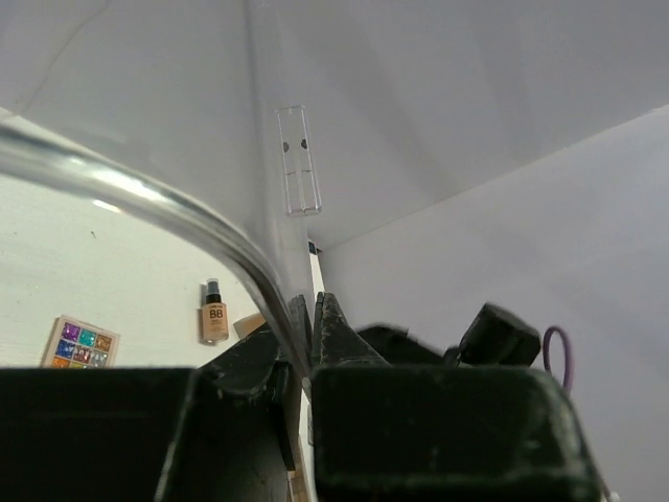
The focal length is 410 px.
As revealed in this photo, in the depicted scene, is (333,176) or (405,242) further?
(405,242)

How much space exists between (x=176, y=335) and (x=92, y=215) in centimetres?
19.2

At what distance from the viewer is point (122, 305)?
0.52 metres

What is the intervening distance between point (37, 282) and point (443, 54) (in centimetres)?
60.1

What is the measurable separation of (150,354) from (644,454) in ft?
2.63

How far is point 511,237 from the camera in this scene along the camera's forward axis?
2.905ft

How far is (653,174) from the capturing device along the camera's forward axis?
776mm

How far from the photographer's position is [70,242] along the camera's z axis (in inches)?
19.16

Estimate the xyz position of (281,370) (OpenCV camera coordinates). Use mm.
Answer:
(-9, 22, 78)

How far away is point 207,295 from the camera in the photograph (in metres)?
0.64

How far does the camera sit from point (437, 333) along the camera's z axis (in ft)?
3.00

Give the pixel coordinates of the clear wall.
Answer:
(158, 194)

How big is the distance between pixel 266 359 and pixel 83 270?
491 millimetres

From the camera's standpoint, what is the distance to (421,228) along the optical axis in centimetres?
100.1

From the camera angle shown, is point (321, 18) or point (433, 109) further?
point (433, 109)

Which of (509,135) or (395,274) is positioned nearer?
(509,135)

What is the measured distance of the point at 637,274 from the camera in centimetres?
74.8

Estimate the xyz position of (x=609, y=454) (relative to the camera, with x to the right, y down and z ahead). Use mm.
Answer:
(491, 346, 704)
